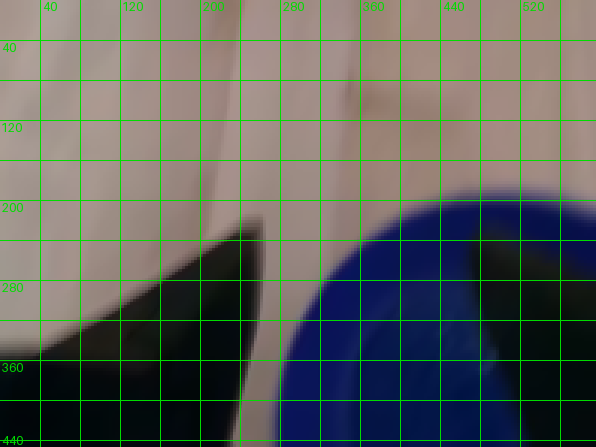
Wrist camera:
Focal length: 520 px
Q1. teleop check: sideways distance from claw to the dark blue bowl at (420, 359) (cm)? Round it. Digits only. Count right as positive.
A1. 2

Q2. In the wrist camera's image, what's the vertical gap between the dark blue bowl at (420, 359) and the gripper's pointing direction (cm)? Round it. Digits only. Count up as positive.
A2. -6

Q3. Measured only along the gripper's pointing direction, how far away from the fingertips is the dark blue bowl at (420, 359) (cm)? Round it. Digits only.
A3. 4

